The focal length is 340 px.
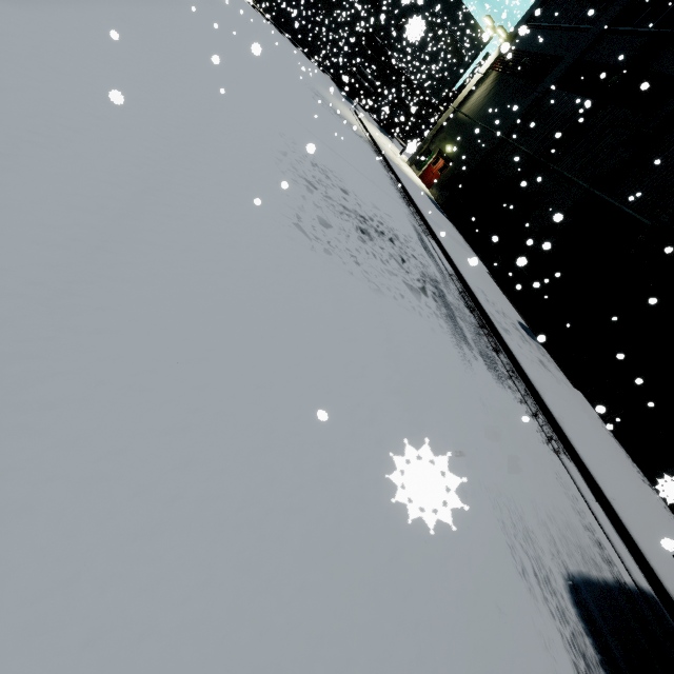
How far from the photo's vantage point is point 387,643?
7.54 ft

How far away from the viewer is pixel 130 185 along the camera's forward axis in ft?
12.3

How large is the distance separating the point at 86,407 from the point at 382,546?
2.42 meters

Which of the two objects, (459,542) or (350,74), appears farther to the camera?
(350,74)

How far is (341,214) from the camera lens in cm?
811

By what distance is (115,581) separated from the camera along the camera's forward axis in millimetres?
1668

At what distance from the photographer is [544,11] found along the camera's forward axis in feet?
70.3

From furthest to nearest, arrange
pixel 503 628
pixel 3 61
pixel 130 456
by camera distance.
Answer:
pixel 3 61
pixel 503 628
pixel 130 456

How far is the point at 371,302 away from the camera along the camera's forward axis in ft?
19.1

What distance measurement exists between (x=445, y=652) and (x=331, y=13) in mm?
55247

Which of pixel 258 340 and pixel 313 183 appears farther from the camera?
pixel 313 183

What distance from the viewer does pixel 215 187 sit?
16.3 ft

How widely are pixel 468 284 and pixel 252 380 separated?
31.8ft

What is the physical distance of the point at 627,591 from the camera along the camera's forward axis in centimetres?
493

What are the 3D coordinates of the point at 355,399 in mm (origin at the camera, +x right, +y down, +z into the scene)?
(208, 709, 3812)

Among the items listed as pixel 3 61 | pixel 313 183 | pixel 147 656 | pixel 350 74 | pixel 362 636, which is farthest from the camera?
pixel 350 74

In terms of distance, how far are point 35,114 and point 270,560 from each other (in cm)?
484

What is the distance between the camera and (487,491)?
14.0 feet

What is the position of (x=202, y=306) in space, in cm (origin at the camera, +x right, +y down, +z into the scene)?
(-130, -29, 325)

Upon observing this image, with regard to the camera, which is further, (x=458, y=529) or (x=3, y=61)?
(x=3, y=61)

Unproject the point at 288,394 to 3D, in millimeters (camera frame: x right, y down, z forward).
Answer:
(-467, 547, 3211)

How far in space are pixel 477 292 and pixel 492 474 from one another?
750 cm

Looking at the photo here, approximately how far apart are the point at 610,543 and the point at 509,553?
340 centimetres
